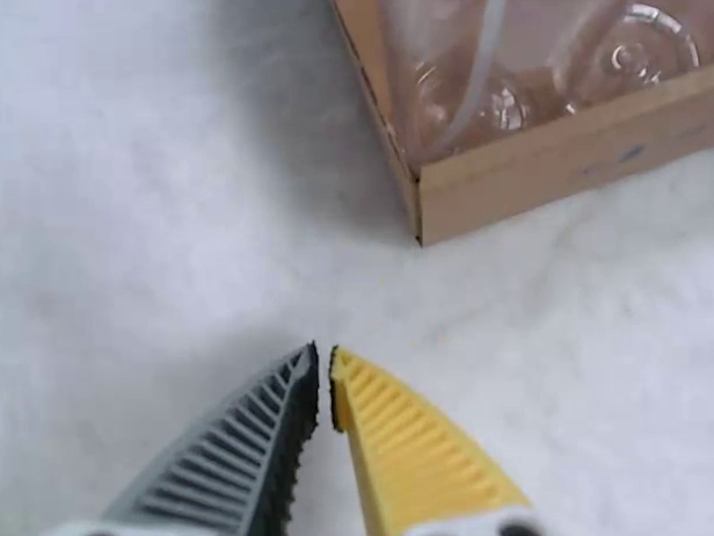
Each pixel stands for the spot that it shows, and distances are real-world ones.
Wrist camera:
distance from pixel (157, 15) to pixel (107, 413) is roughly 15 cm
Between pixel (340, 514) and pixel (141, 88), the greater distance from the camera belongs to pixel (141, 88).
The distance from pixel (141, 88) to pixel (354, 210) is 10 cm.
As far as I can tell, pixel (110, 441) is 18 cm from the camera.
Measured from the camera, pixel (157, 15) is 21 cm away.
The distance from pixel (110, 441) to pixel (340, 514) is 8 cm.
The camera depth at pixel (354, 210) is 19 cm.
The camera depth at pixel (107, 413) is 18 cm.
